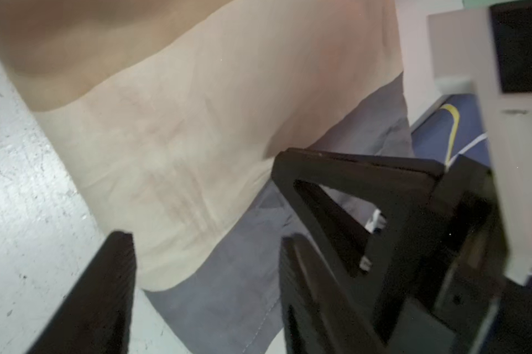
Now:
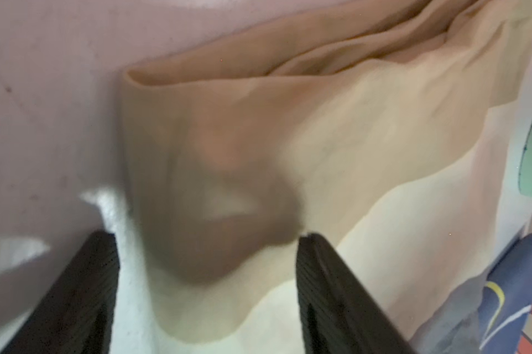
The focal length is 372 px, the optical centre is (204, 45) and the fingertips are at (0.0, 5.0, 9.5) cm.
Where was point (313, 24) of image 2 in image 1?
out of view
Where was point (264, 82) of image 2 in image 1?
out of view
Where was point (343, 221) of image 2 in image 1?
[167, 21]
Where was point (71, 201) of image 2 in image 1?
out of view
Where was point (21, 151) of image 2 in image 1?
out of view
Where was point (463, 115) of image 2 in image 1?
out of view
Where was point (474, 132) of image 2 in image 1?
out of view
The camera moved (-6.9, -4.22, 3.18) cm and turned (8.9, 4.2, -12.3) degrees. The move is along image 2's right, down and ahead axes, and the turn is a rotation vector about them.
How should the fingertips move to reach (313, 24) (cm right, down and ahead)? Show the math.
In image 1: out of view, so can't triangulate
Estimated depth: about 11.8 cm
Right of the camera = (x - centre x) * depth / focal length = (313 - 204) * 11.8 / 372 = 3.5 cm
Down from the camera = (y - centre y) * depth / focal length = (24 - 45) * 11.8 / 372 = -0.7 cm
Offset = (right, down, depth) - fingertips = (3.5, -0.7, 11.8) - (0.0, 5.0, 9.5) = (3.5, -5.7, 2.3) cm
Would closing now pinch that exact spot? no
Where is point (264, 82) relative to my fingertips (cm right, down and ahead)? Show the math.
In image 1: out of view, so can't triangulate
Estimated depth: about 9.7 cm
Right of the camera = (x - centre x) * depth / focal length = (264 - 204) * 9.7 / 372 = 1.6 cm
Down from the camera = (y - centre y) * depth / focal length = (82 - 45) * 9.7 / 372 = 1.0 cm
Offset = (right, down, depth) - fingertips = (1.6, 1.0, 9.7) - (0.0, 5.0, 9.5) = (1.6, -4.0, 0.2) cm
Would closing now pinch that exact spot? no
